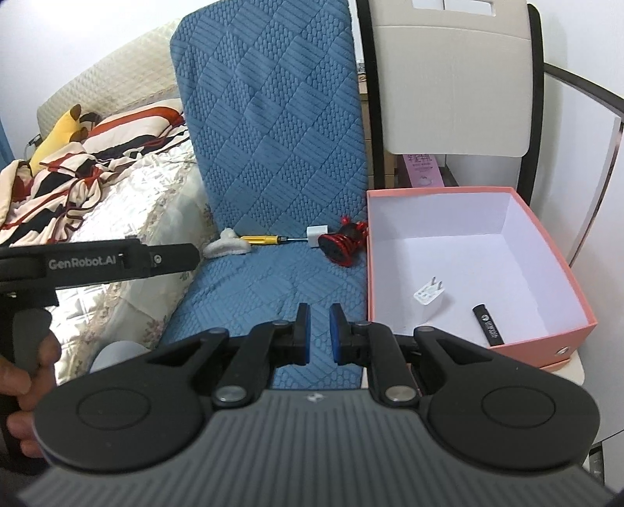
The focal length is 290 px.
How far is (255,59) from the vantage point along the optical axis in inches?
17.02

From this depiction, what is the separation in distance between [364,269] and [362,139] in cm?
24.1

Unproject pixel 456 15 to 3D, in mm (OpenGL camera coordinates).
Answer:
(237, 375, -317)

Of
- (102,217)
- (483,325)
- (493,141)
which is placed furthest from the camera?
(102,217)

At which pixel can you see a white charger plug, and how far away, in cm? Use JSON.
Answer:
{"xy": [428, 295], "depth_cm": 39.5}

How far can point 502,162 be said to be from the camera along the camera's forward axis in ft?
2.421

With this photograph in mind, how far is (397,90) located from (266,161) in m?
0.286

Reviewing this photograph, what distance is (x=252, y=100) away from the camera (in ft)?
1.565

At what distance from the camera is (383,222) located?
55.7 centimetres

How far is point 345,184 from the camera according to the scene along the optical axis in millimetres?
539

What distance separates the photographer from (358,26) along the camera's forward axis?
1.258 feet

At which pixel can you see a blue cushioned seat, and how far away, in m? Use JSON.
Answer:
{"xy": [265, 289], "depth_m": 0.538}

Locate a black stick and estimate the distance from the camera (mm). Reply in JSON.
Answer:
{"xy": [488, 325], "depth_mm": 375}

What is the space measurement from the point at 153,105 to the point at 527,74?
1362 mm

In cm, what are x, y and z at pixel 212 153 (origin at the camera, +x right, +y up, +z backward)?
(-21.4, 18.6, -56.0)

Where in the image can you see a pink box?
(577,296)

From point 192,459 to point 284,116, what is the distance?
52.7 cm

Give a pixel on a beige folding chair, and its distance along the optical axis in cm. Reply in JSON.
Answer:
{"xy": [452, 78], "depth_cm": 38.8}

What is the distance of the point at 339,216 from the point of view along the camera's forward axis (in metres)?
0.586

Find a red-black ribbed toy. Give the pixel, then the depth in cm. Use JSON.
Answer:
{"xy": [343, 242], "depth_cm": 53.1}

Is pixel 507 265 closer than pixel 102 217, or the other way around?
pixel 507 265

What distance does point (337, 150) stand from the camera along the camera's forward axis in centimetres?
50.3

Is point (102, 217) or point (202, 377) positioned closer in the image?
point (202, 377)
